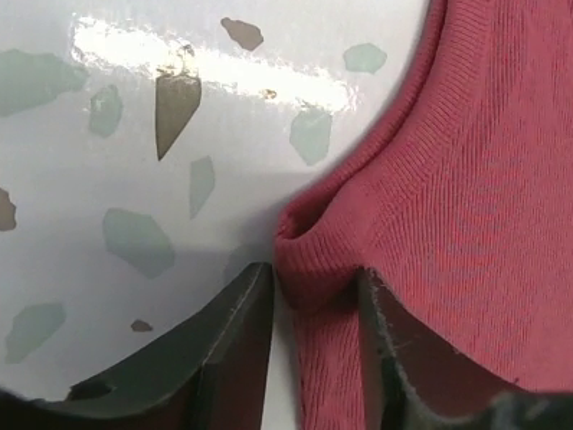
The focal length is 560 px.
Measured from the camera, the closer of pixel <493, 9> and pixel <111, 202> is pixel <111, 202>.
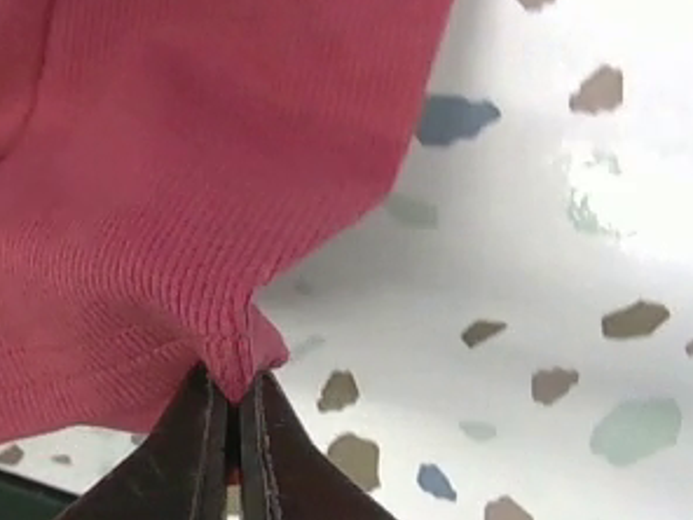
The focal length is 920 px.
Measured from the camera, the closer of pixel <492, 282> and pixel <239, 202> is pixel <239, 202>.
